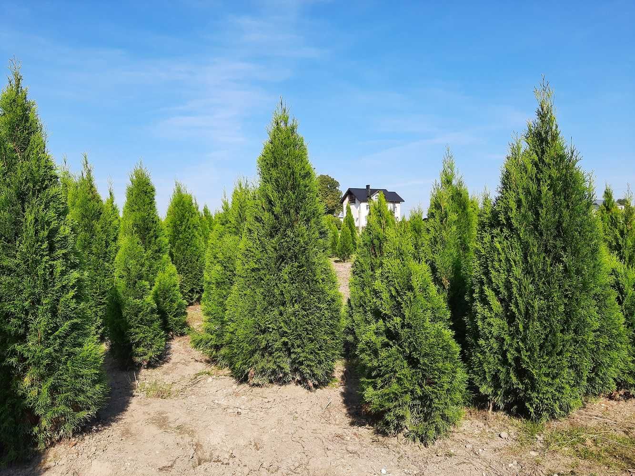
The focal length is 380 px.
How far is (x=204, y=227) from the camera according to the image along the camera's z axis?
1573 centimetres

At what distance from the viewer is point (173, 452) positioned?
4344mm

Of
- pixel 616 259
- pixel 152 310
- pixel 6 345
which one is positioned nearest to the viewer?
pixel 6 345

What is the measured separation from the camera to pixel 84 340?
456 cm

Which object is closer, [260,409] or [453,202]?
[260,409]

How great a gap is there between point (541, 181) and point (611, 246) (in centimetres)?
391

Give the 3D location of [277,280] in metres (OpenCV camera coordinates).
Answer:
(-0.65, 0.71, 6.21)

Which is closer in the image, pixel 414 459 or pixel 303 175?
pixel 414 459

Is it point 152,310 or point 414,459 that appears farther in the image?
point 152,310

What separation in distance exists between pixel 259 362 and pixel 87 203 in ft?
20.1

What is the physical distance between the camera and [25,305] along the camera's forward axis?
414 centimetres

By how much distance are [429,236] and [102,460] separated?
6223 millimetres

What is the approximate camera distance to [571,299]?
480cm

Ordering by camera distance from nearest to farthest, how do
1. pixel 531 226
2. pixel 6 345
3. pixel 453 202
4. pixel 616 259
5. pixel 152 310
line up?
pixel 6 345, pixel 531 226, pixel 616 259, pixel 152 310, pixel 453 202

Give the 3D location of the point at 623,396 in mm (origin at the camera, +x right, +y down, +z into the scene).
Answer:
(4630, 2391, 5707)

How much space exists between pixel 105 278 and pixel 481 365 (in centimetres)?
818

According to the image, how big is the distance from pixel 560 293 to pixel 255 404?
4.57m

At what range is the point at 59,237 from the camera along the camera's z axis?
4504mm

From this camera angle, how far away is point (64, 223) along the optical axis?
15.2 feet

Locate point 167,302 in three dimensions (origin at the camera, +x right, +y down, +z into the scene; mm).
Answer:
(-3527, 1523, 8875)

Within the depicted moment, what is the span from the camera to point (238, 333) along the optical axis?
6.24 m

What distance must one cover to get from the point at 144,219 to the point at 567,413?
940 centimetres

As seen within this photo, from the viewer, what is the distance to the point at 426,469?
405 centimetres
